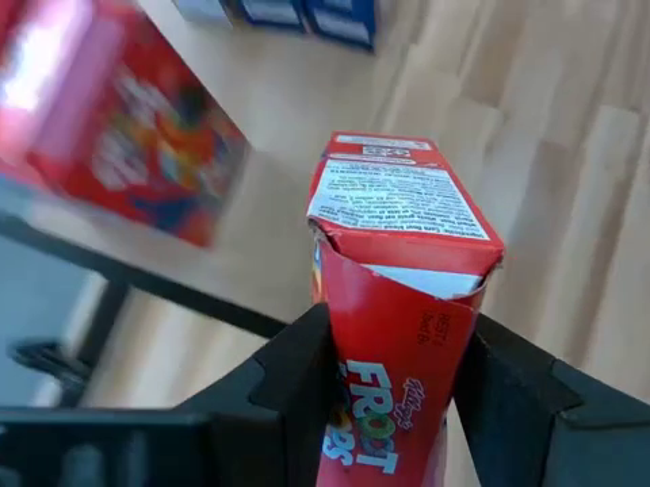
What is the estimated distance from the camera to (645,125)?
1.241ft

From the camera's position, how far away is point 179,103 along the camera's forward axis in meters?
0.199

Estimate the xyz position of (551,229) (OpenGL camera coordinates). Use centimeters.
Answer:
(20.2, 1.3, -37.6)

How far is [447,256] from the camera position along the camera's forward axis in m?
0.074

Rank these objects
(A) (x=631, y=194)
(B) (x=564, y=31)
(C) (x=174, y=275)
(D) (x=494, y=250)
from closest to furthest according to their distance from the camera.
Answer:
1. (D) (x=494, y=250)
2. (C) (x=174, y=275)
3. (A) (x=631, y=194)
4. (B) (x=564, y=31)

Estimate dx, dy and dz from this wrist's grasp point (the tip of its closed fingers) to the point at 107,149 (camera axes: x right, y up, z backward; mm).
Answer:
(-99, 55, -62)

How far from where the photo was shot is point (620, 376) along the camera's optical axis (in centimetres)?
34.3

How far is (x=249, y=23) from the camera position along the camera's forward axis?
290mm

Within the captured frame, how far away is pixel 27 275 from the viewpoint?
49.2cm

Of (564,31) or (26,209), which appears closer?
(26,209)

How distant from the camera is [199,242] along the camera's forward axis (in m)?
0.254

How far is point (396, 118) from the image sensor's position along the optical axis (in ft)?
1.387

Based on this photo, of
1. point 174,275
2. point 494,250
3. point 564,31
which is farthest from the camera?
point 564,31

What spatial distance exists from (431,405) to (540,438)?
27 millimetres

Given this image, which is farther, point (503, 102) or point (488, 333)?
point (503, 102)

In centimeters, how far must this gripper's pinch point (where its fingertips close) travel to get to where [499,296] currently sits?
29.9

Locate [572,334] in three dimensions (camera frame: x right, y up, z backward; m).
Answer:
(0.210, -0.078, -0.357)

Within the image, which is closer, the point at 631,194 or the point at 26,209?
the point at 26,209

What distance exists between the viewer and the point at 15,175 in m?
0.158

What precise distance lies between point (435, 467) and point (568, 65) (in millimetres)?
431

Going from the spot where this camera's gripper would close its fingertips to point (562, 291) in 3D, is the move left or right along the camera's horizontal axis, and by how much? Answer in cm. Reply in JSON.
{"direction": "right", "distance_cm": 18.8}

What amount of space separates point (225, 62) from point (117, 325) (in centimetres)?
27.7

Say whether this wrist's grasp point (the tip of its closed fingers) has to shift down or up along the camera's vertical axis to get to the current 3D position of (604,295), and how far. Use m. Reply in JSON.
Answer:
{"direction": "down", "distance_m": 0.025}

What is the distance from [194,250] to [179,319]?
176mm

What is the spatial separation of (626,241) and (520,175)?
10.7 centimetres

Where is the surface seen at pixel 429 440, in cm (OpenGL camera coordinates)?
(2.2, -4.1, -8.9)

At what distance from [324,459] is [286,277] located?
166 millimetres
